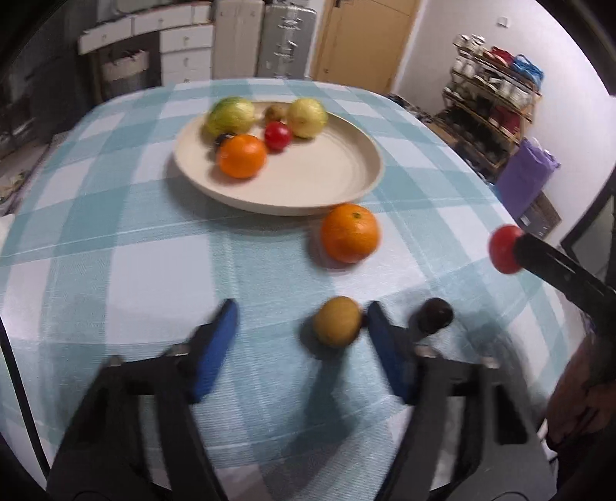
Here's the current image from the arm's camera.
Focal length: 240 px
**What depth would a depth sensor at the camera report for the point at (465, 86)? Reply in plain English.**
Judging by eye, the point at (465, 86) is 1.142 meters from the camera.

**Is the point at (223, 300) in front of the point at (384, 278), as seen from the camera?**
yep

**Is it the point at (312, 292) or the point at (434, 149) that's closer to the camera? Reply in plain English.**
Of the point at (312, 292) and the point at (434, 149), the lower depth value goes to the point at (312, 292).

